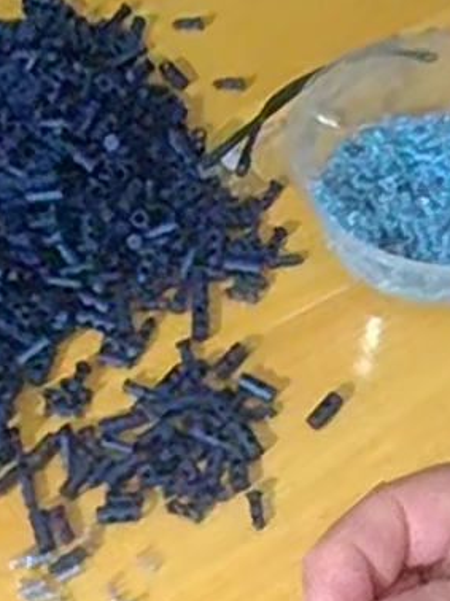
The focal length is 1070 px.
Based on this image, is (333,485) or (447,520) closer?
(447,520)

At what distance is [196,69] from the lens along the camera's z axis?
59.5 centimetres

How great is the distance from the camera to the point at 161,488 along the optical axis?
0.454m

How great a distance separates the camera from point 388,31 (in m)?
0.611

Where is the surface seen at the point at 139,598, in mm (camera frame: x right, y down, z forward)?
(-35, 122, 434)

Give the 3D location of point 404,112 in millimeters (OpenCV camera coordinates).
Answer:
(93, -96, 559)

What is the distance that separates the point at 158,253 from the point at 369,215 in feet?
0.336

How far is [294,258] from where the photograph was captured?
52.5cm

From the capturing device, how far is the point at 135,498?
0.453m

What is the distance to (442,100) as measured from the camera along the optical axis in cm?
55.0

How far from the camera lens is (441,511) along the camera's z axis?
266mm

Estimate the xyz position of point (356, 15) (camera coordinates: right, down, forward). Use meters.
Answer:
(0.074, -0.159, 0.612)

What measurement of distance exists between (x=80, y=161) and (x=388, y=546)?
31.0cm

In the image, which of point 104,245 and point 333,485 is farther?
point 104,245

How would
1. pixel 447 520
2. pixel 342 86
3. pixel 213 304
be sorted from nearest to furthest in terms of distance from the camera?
pixel 447 520 → pixel 213 304 → pixel 342 86

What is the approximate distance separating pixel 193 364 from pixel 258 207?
0.092 m

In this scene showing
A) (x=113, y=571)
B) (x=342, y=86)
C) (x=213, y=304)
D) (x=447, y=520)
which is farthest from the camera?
(x=342, y=86)

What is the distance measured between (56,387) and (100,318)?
3.9 cm

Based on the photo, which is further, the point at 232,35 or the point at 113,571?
the point at 232,35

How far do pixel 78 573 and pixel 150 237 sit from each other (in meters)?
0.164

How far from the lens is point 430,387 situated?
0.488m

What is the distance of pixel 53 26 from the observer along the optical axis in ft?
1.952

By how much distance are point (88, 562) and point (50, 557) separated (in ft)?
0.053
